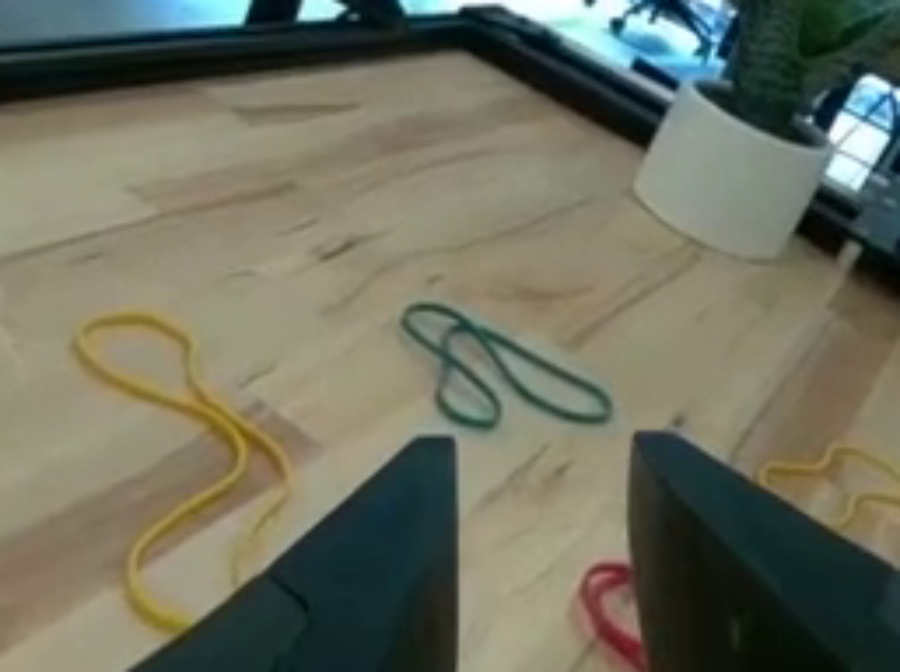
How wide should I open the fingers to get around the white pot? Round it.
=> 10 cm
